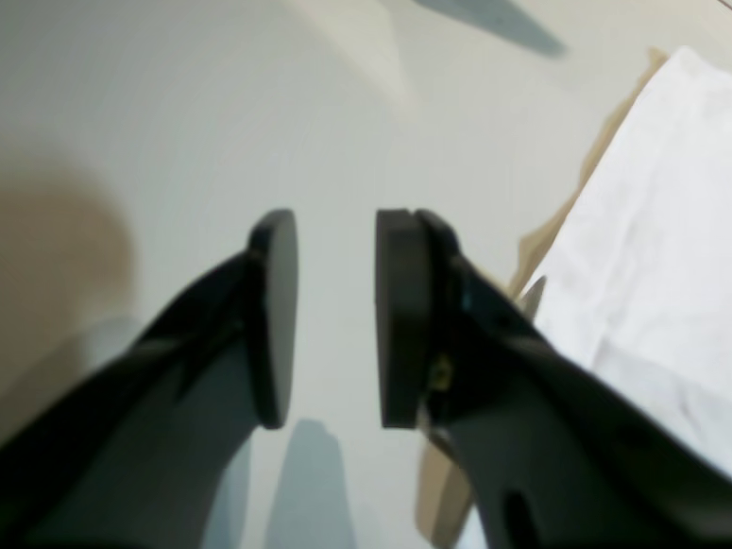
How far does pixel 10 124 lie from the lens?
0.193 meters

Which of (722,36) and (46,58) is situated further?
(722,36)

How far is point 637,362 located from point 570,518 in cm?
16.9

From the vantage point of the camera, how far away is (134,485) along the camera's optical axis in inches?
2.45

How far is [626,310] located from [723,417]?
2.11 inches

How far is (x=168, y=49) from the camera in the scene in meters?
0.240

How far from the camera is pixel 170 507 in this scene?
0.072 meters

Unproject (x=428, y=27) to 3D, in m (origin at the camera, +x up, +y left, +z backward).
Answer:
(0.151, -0.038, -0.314)

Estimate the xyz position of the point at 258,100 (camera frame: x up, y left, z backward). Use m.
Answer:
(0.081, 0.051, -0.238)

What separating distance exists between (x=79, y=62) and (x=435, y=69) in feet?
0.596

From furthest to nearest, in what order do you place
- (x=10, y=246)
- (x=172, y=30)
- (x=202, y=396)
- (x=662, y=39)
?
(x=662, y=39) → (x=172, y=30) → (x=10, y=246) → (x=202, y=396)

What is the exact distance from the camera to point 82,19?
23.4cm

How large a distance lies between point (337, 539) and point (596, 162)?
0.234 m

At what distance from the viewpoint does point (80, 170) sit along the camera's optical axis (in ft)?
0.624

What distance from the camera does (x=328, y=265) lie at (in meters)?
0.198

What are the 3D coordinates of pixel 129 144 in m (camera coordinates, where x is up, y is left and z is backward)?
(0.053, 0.096, -0.203)

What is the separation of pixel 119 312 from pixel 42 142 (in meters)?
0.082

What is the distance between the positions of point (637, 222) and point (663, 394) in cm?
9.4

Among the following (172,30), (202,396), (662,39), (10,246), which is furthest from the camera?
(662,39)

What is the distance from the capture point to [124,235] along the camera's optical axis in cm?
18.0

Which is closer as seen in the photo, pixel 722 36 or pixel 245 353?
pixel 245 353

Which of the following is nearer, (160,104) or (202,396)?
(202,396)

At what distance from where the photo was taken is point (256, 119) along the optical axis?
0.231m
